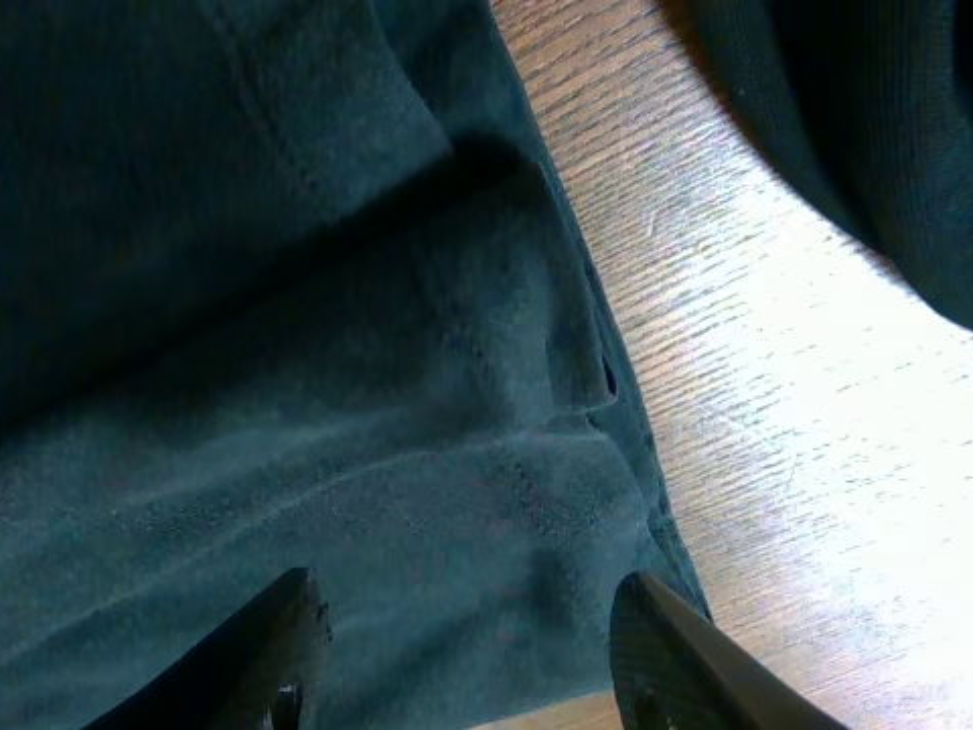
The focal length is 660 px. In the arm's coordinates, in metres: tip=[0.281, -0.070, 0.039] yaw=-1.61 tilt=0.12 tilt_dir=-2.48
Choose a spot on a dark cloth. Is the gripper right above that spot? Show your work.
Dark cloth: at (226, 355)
Going straight down, the gripper lands at: (452, 450)
Error right in the image ≈ -0.040 m
Error up in the image ≈ 0.020 m
Image right, in the arm's axes = (cos(yaw), sin(yaw)) = (cos(-1.61), sin(-1.61)) = (-0.039, -0.999)
Image up, in the arm's axes = (-sin(yaw), cos(yaw)) = (0.999, -0.039)
Move = error right * image right + error up * image up = -0.040 * (-0.039, -0.999) + 0.020 * (0.999, -0.039) = (0.022, 0.039) m
Target = tip + move = (0.281, -0.070) + (0.022, 0.039) = (0.303, -0.031) m
Distance to move = sqrt(0.022^2 + 0.039^2) = 0.045 m
Lined up (within 0.02 m)? 0.045 >= 0.02, so no
